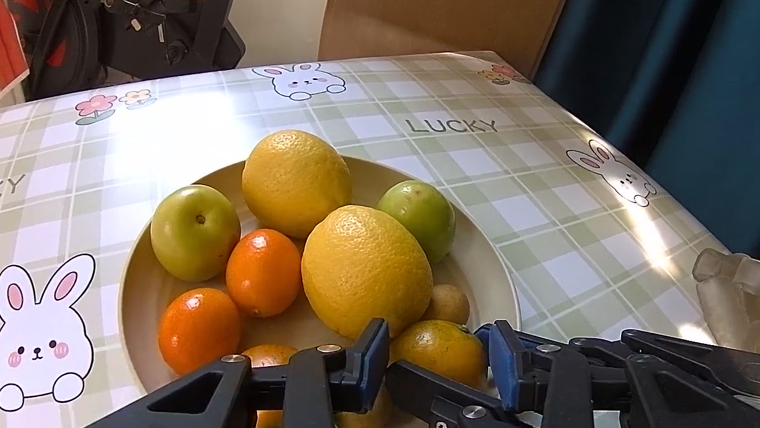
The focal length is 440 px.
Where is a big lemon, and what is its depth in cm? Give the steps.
Location: (367, 270)
Endpoints: (327, 214), (399, 331)
Apparent size = sqrt((399 - 327)**2 + (331 - 214)**2) = 137 px
Real size ~ 5.9 cm
Depth = focal length * real size / apparent size = 440 * 5.9 / 137 = 18.9 cm
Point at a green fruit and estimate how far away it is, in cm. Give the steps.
Location: (416, 212)
Endpoints: (394, 186), (453, 243)
Apparent size = sqrt((453 - 394)**2 + (243 - 186)**2) = 82 px
Real size ~ 4.2 cm
Depth = focal length * real size / apparent size = 440 * 4.2 / 82 = 22.5 cm
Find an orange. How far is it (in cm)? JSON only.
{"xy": [446, 349], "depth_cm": 16.5}
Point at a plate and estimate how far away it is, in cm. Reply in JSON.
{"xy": [486, 252], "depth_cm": 24.0}
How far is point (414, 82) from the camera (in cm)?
43.1
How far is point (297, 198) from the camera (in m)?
0.205
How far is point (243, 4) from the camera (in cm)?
103.5
